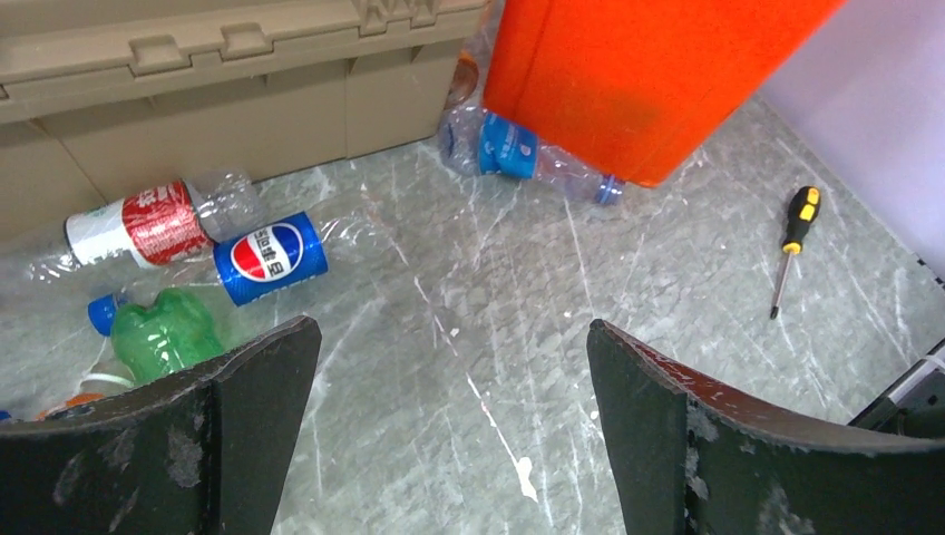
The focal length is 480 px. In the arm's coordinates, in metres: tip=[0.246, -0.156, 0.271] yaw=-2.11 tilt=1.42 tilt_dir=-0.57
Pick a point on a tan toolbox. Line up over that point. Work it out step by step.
Tan toolbox: pixel (224, 78)
Spot straight below the gripper: (388, 458)
Error right in the image ≈ -0.137 m
Error up in the image ≈ 0.198 m
Image right, in the arm's axes = (cos(yaw), sin(yaw)) = (cos(-2.11), sin(-2.11)) = (-0.513, -0.858)
Image up, in the arm's axes = (-sin(yaw), cos(yaw)) = (0.858, -0.513)
Move = error right × image right + error up × image up = -0.137 × (-0.513, -0.858) + 0.198 × (0.858, -0.513) = (0.240, 0.016) m
Goal = tip + move = (0.246, -0.156) + (0.240, 0.016) = (0.486, -0.140) m
Length of the move = √(0.240² + 0.016²) = 0.241 m
Lined up to begin with (within 0.02 m)? 0.241 ≥ 0.02, so no
